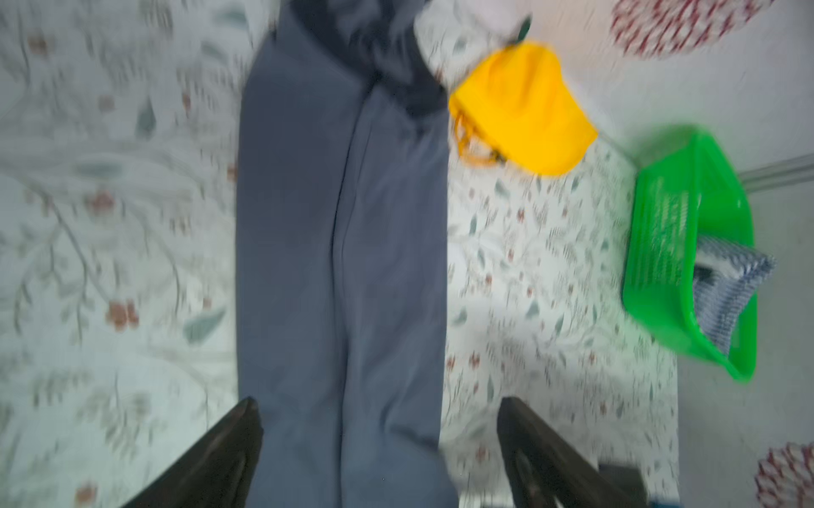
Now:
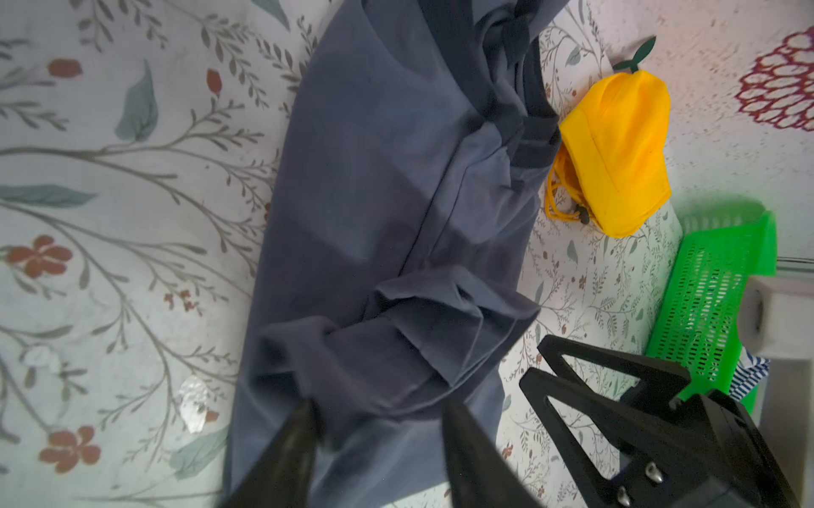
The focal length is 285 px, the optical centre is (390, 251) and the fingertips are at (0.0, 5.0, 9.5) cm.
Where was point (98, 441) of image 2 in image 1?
[138, 312]
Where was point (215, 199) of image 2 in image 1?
[195, 164]
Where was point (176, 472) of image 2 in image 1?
[186, 338]
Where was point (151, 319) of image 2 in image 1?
[162, 239]
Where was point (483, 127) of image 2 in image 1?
[374, 91]
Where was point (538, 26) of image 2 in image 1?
[399, 23]
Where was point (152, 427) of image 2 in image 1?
[169, 306]
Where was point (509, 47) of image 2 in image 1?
[381, 39]
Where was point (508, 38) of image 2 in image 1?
[380, 34]
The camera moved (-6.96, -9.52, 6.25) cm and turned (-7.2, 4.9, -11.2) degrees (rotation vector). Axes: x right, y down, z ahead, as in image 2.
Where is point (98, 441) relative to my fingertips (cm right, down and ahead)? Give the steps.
In image 1: (138, 312)
Lens distortion: small
Without the rotation = (138, 312) rotated by (7.2, -4.9, 11.2) degrees = (89, 223)
Shift in y = 223 - 441 = -218 px
Pixels from centre = 223 - 251 = -28 px
Depth = (focal length * move down - pixels from centre * move ahead) / shift = (285 * (-9.52) - (-28) * 6.25) / (-218) = (-2713.2 - (-175)) / (-218) = -2538.2 / (-218) = 11.6 cm
Right of the camera: about -11.9 cm
Down from the camera: about 7.3 cm
Offset = (right, down, depth) - fingertips = (-11.9, 7.3, 11.6) - (0.0, 5.0, 9.5) = (-11.9, 2.3, 2.1) cm
Would closing now pinch that exact spot? no
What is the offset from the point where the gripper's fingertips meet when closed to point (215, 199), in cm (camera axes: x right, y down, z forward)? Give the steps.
In image 1: (195, 164)
Lens distortion: small
Without the rotation = (195, 164) rotated by (7.2, -4.9, 11.2) degrees = (171, 72)
Shift in y = 72 - 199 = -127 px
Pixels from centre = 72 - 251 = -179 px
Depth = (focal length * move down - pixels from centre * move ahead) / shift = (285 * (-9.52) - (-179) * 6.25) / (-127) = (-2713.2 - (-1118.75)) / (-127) = -1594.45 / (-127) = 12.6 cm
Right of the camera: about -7.7 cm
Down from the camera: about -2.1 cm
Offset = (right, down, depth) - fingertips = (-7.7, -2.1, 12.6) - (0.0, 5.0, 9.5) = (-7.7, -7.1, 3.1) cm
Would closing now pinch that exact spot? no
